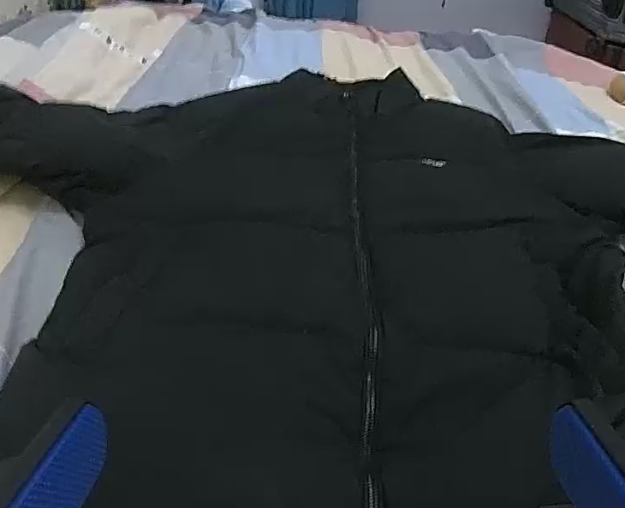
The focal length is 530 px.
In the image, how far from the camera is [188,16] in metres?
1.090

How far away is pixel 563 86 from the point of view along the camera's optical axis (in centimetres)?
99.7

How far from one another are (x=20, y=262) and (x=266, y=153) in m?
0.318

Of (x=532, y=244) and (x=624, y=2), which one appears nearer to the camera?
(x=532, y=244)

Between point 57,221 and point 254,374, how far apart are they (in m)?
0.334

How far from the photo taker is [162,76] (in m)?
0.847

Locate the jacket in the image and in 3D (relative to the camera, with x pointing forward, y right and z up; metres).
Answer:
(333, 287), at (0.464, 0.018, -0.029)

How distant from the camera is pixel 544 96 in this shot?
36.77 inches

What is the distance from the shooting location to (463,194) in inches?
23.13

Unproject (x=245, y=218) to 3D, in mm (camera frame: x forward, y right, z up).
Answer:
(530, -68, 36)

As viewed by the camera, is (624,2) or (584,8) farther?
(584,8)

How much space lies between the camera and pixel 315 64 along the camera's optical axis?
93.0 cm

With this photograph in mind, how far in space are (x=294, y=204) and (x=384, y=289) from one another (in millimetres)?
151

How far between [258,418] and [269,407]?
12 mm

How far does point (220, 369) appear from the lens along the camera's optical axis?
0.375 meters

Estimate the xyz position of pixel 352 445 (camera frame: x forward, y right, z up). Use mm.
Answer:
(337, 26, -128)

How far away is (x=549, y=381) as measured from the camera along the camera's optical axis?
0.385 metres

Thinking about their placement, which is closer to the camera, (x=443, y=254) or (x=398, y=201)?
(x=443, y=254)
